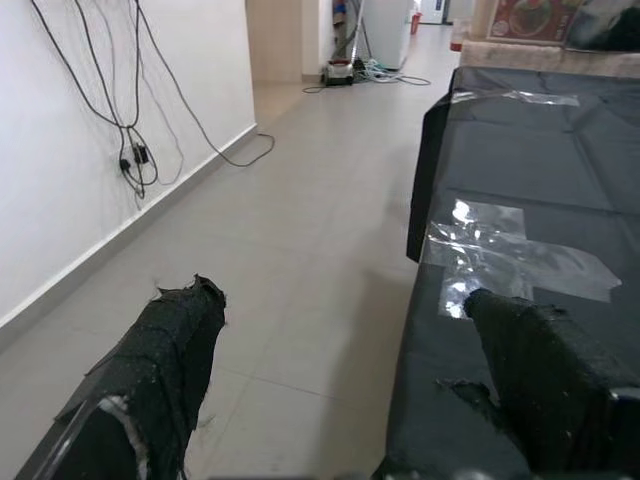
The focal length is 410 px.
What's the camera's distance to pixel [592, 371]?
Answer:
Roughly 63 mm.
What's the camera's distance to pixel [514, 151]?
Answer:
Roughly 477 mm.
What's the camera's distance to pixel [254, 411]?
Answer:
Roughly 906 mm.
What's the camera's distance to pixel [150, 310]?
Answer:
Roughly 84 mm.
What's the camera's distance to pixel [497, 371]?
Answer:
Roughly 90 mm.
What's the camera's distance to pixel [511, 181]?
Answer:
Roughly 417 mm.
